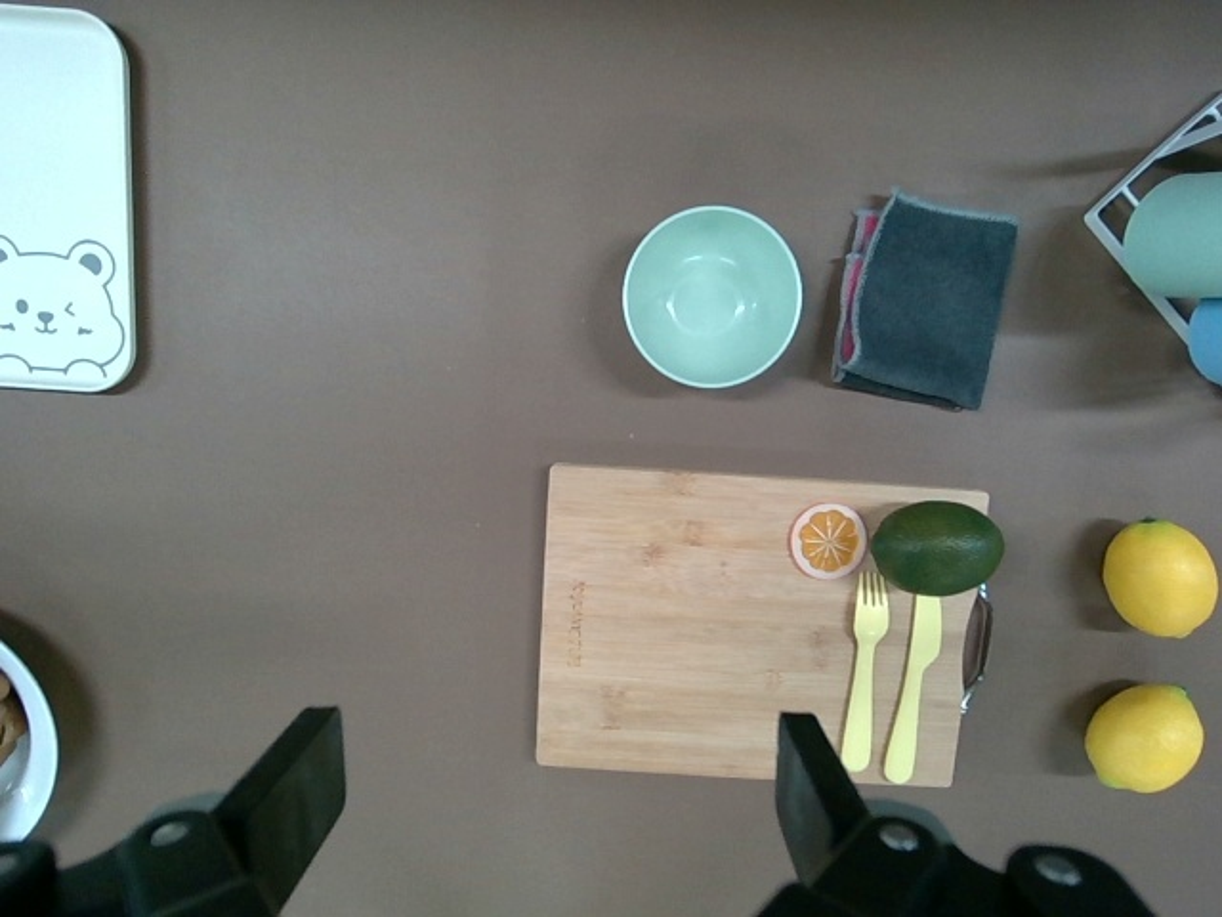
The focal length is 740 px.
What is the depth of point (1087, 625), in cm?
57.3
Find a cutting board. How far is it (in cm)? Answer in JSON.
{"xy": [684, 625], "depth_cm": 56.2}
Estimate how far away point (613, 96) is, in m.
0.530
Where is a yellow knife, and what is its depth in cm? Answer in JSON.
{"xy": [927, 612], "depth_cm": 55.5}
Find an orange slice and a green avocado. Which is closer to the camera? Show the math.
Orange slice: pixel (829, 533), depth ≈ 54.8 cm
Green avocado: pixel (936, 545), depth ≈ 49.5 cm
Comparison: 49.5 < 54.8
Closer to the camera: green avocado
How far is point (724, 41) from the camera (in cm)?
52.5
